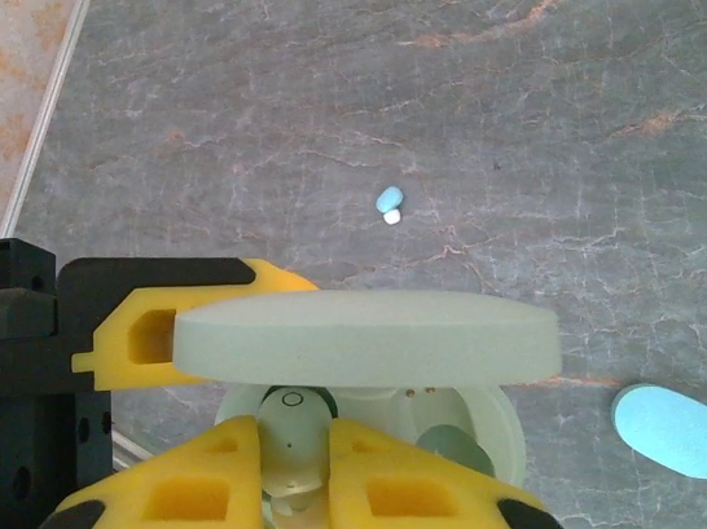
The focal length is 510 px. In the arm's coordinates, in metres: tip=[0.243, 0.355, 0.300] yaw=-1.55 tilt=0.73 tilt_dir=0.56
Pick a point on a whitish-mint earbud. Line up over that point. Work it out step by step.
Whitish-mint earbud: pixel (299, 445)
Going straight down, the gripper lands at: (299, 444)
Offset right in the picture: about 0.003 m
Offset up in the picture: about 0.001 m
Picture right, in the arm's axes = (cos(yaw), sin(yaw)) = (cos(-1.55), sin(-1.55)) = (0.021, -1.000)
Picture up, in the arm's axes = (-sin(yaw), cos(yaw)) = (1.000, 0.021)
Move = offset right * picture right + offset up * picture up = 0.003 * (0.021, -1.000) + 0.001 * (1.000, 0.021) = (0.001, -0.003) m
Target = tip + move = (0.243, 0.355) + (0.001, -0.003) = (0.244, 0.352) m
Distance to move = sqrt(0.001^2 + (-0.003)^2) = 0.003 m
Lined up to begin with (within 0.02 m)? 0.003 < 0.02, so yes
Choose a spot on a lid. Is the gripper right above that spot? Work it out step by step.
Lid: pixel (364, 338)
Going straight down, the gripper lands at: (299, 444)
Offset right in the picture: about 0.020 m
Offset up in the picture: about 0.020 m
Picture right, in the arm's axes = (cos(yaw), sin(yaw)) = (cos(-1.55), sin(-1.55)) = (0.021, -1.000)
Picture up, in the arm's axes = (-sin(yaw), cos(yaw)) = (1.000, 0.021)
Move = offset right * picture right + offset up * picture up = 0.020 * (0.021, -1.000) + 0.020 * (1.000, 0.021) = (0.020, -0.020) m
Target = tip + move = (0.243, 0.355) + (0.020, -0.020) = (0.263, 0.335) m
Distance to move = sqrt(0.020^2 + (-0.020)^2) = 0.028 m
Lined up (within 0.02 m)? 0.028 >= 0.02, so no
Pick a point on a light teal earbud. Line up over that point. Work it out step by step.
Light teal earbud: pixel (390, 202)
Going straight down, the gripper lands at: (299, 444)
Offset right in the picture: about -0.049 m (as if seen from straight overhead; perspective puts the point's pixel right of the landing spot)
Offset up in the picture: about 0.115 m
Picture right, in the arm's axes = (cos(yaw), sin(yaw)) = (cos(-1.55), sin(-1.55)) = (0.021, -1.000)
Picture up, in the arm's axes = (-sin(yaw), cos(yaw)) = (1.000, 0.021)
Move = offset right * picture right + offset up * picture up = -0.049 * (0.021, -1.000) + 0.115 * (1.000, 0.021) = (0.114, 0.051) m
Target = tip + move = (0.243, 0.355) + (0.114, 0.051) = (0.357, 0.406) m
Distance to move = sqrt(0.114^2 + 0.051^2) = 0.125 m
Lined up to begin with (within 0.02 m)? 0.125 >= 0.02, so no
